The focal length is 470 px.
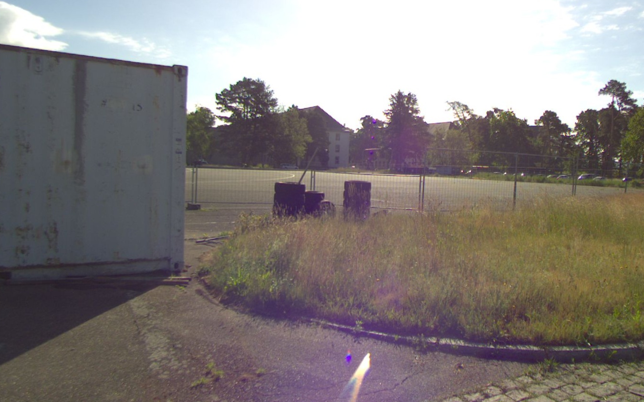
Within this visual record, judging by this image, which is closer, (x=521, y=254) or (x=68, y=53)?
(x=68, y=53)

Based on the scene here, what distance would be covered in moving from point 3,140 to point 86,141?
80 cm

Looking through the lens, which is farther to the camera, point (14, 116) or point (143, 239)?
point (143, 239)

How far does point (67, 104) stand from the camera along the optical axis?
5778 millimetres

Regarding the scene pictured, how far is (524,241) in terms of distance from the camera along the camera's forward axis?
7.82 meters

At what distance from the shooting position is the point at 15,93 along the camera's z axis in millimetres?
5549

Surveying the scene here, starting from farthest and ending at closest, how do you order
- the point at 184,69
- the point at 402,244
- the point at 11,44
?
the point at 402,244, the point at 184,69, the point at 11,44

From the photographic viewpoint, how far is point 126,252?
6161 mm

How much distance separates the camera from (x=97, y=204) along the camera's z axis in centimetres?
600

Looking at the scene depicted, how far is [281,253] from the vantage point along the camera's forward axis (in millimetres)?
5952

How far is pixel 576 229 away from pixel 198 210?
30.4 feet

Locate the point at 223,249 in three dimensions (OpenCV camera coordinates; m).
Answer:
(-1.40, 0.68, 7.05)

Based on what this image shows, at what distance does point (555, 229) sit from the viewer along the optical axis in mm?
8918

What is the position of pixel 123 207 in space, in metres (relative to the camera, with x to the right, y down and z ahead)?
(-2.43, 0.07, 6.10)

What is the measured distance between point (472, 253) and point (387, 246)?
1615 millimetres

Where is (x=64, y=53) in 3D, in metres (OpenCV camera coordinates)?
(-2.94, -1.64, 5.68)

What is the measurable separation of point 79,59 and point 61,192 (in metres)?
1.52

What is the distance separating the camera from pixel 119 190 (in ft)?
20.0

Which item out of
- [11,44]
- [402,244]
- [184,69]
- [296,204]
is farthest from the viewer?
[296,204]

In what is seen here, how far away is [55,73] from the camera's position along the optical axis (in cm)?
567

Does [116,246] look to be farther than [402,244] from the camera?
No

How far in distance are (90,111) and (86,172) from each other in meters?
0.71

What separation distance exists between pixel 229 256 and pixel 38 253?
2.20m
